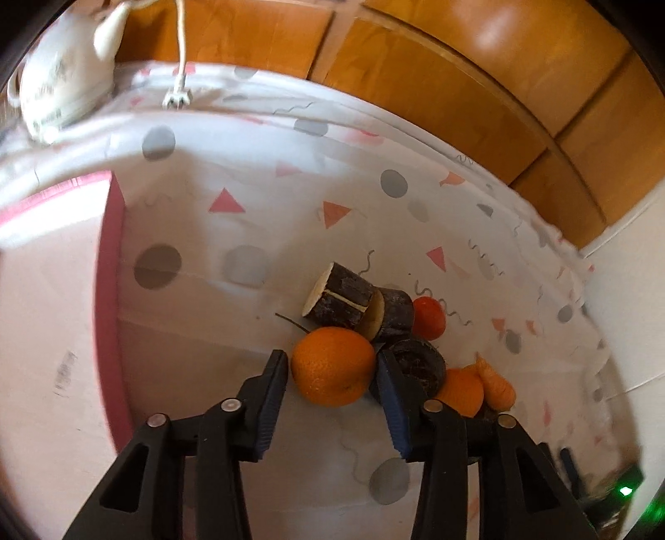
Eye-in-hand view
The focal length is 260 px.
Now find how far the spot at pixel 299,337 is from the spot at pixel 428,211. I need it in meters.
0.191 meters
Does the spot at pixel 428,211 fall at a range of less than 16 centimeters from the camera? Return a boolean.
False
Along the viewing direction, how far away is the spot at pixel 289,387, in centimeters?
12.5 centimeters
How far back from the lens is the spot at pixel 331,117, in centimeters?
24.2 centimeters
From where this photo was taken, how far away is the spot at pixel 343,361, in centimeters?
10.8 centimeters
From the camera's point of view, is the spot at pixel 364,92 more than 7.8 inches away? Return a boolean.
True
